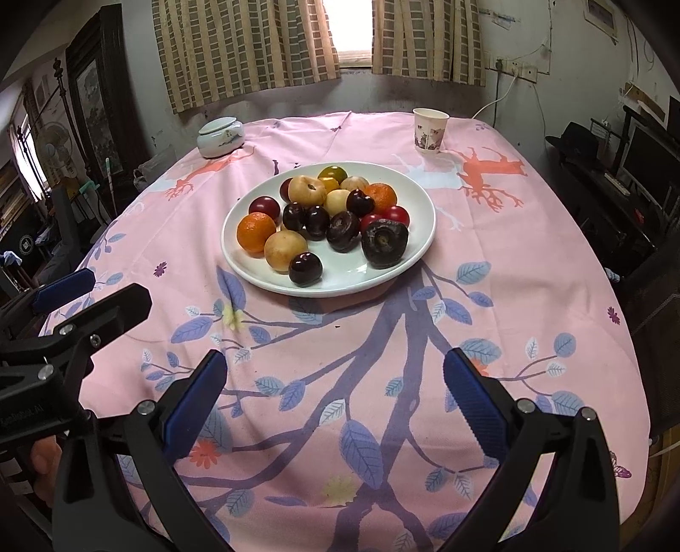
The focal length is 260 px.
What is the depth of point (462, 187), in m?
0.353
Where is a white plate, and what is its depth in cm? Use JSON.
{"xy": [348, 273], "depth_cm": 26.5}
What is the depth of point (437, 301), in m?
0.239
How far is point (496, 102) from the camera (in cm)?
81.0
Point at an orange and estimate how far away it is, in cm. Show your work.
Position in the image: (256, 226)
Edge pixels: (243, 248), (265, 214)
Span in the image = sqrt((265 - 243)^2 + (248 - 214)^2) = 40 px
Physical span ≈ 4.5 cm
Distance = focal length * physical span / span in the image = 260 * 4.5 / 40 = 29.2 cm
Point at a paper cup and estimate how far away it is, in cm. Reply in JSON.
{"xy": [430, 121], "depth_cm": 39.8}
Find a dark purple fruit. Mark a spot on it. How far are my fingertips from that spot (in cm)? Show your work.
Where the fingertips would meet: pixel (338, 349), depth ≈ 12.9 cm
Dark purple fruit: pixel (383, 238), depth ≈ 25.0 cm
Ahead = object depth - fingertip depth = 25.0 - 12.9 = 12.1 cm
Right of the fingertips ≈ 4.4 cm
Down from the fingertips ≈ -7.5 cm
Straight-line distance = sqrt(ahead^2 + right^2 + down^2) = sqrt(12.1^2 + 4.4^2 + (-7.5)^2) = 14.9 cm
